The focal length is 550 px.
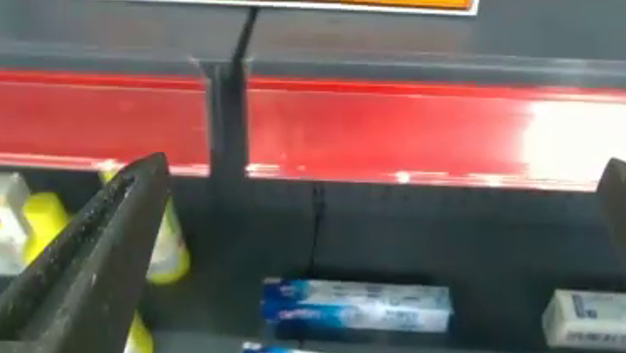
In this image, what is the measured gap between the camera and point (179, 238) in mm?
633

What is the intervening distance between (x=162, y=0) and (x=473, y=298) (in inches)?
19.32

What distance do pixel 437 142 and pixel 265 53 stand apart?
0.078 meters

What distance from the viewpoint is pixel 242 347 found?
58.5 centimetres

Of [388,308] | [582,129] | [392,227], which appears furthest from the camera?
[392,227]

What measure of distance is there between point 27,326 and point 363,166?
160 mm

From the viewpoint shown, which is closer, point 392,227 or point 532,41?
point 532,41

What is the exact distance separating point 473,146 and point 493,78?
0.091 ft

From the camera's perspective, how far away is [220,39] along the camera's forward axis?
0.777ft

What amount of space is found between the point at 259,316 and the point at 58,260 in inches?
21.03

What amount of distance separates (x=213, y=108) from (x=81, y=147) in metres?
0.062

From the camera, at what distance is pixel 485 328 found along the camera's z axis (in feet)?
1.939

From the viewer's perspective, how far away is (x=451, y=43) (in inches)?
9.04

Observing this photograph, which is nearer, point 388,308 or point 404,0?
point 404,0

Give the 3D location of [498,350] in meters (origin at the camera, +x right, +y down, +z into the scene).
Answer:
(0.200, 0.187, 0.573)

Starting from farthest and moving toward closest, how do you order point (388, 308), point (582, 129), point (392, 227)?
point (392, 227) > point (388, 308) > point (582, 129)

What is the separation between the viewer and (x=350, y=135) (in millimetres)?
224

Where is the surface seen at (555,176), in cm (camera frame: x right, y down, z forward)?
(10.1, 0.0, 22.4)

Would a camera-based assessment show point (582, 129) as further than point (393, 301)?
No

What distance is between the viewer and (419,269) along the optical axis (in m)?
0.650

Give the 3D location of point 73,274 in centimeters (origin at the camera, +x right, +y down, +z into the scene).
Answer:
(-4.0, 1.6, 9.3)

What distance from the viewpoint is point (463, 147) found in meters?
0.223

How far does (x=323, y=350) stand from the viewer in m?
0.580
